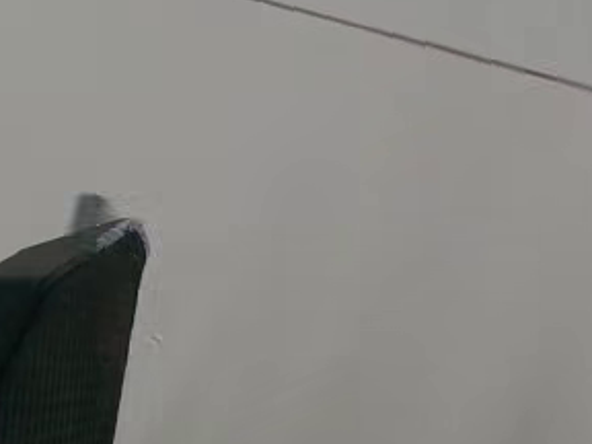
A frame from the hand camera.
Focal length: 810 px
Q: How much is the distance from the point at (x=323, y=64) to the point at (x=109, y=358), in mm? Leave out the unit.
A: 218
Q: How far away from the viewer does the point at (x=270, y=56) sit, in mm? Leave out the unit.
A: 295
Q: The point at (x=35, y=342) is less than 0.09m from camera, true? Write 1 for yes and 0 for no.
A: 1
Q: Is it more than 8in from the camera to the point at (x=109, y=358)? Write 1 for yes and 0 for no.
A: 0
